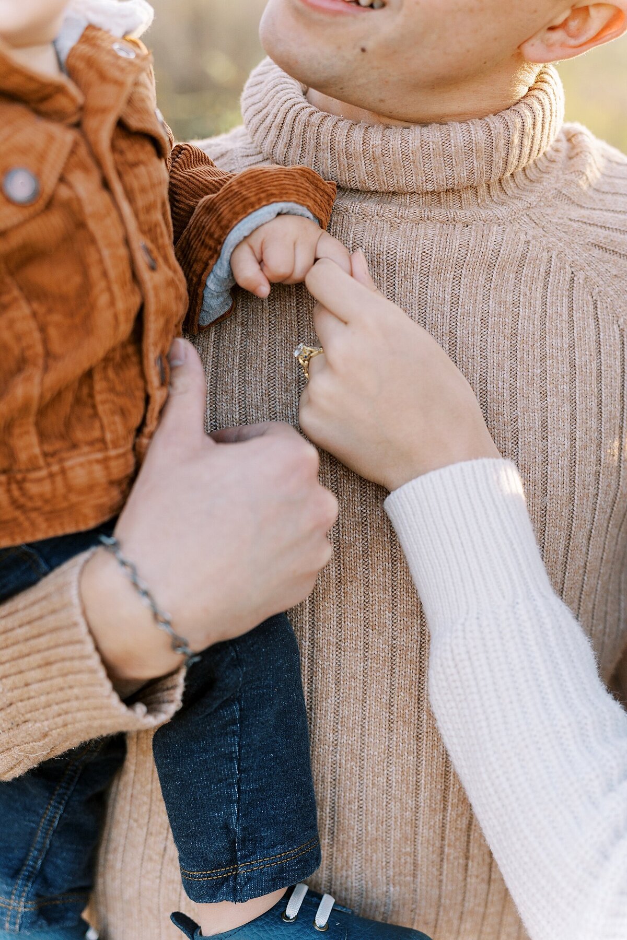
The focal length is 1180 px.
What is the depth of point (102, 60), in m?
0.49
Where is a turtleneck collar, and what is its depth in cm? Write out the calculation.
Location: (399, 144)
Edge pixels: (247, 130), (549, 147)
Span in pixels = sqrt((549 - 247)**2 + (147 - 130)**2) = 302 px
Actual span ~ 16.6 cm
Distance from the camera = focal length * actual span / span in pixels = 1180 * 16.6 / 302 = 64.9 cm
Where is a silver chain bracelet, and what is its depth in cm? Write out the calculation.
Location: (149, 601)
Edge pixels: (103, 535), (193, 664)
Span in pixels = sqrt((193 - 103)**2 + (664 - 535)**2) = 157 px
Actual span ~ 6.5 cm
Distance from the camera = focal length * actual span / span in pixels = 1180 * 6.5 / 157 = 48.9 cm
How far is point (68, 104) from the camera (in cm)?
47.7
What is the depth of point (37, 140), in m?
0.46
